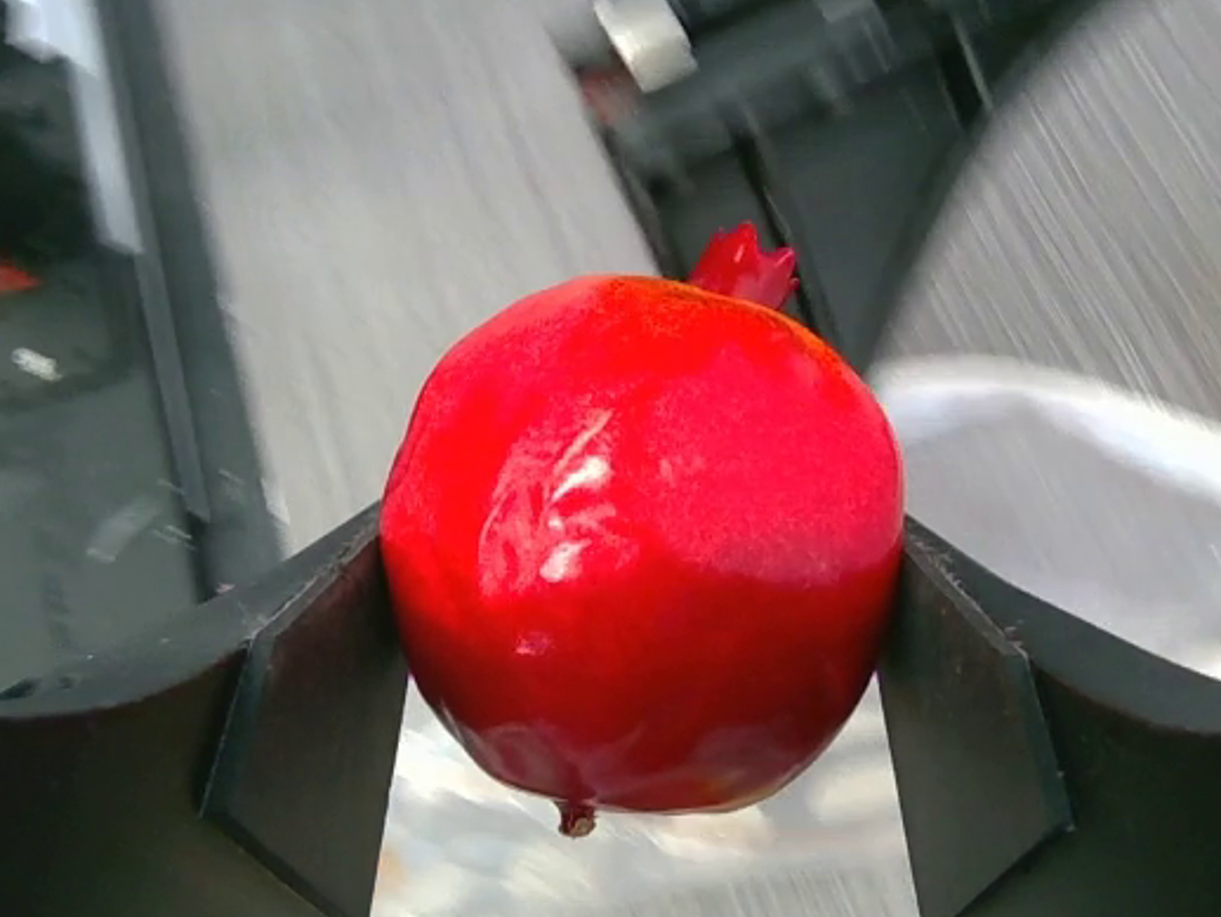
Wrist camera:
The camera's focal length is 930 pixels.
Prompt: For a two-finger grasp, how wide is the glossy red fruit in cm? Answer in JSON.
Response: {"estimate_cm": 6.6}

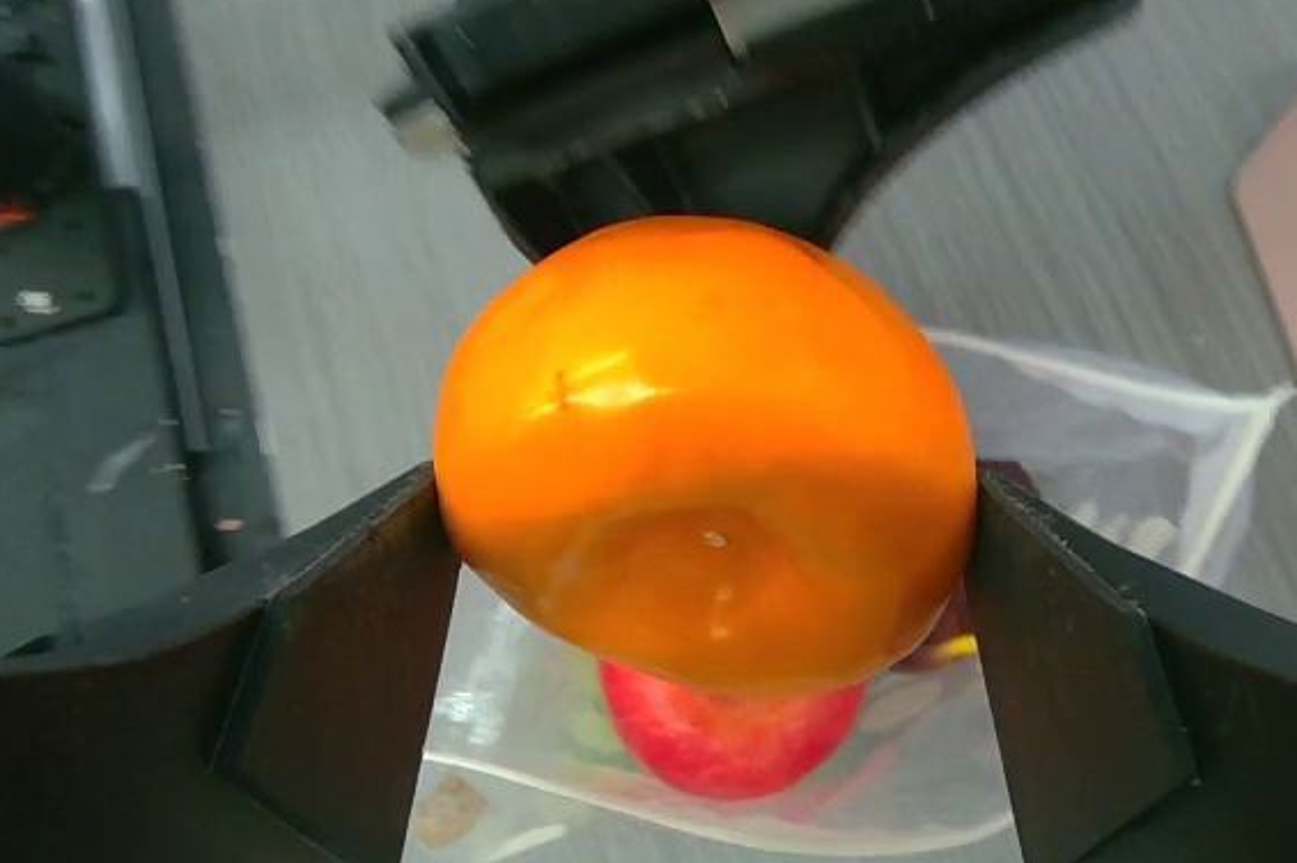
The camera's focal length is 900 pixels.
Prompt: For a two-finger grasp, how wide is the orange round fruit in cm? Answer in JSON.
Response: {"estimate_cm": 7.8}

